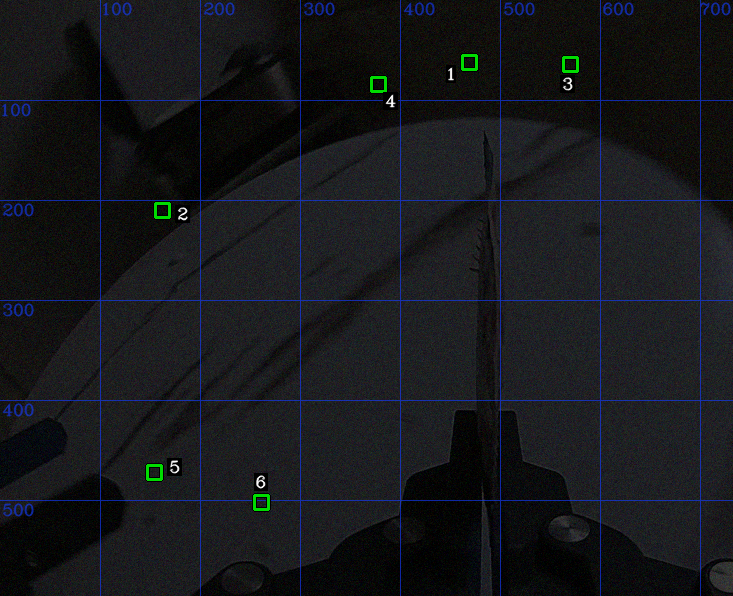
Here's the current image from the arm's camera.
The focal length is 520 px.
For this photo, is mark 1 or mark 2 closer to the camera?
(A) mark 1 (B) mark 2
(A)
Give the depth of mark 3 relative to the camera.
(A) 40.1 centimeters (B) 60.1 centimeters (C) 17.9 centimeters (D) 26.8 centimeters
(B)
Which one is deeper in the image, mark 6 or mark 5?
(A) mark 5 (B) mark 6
(A)
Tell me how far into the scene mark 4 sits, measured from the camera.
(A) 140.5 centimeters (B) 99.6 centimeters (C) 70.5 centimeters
(B)
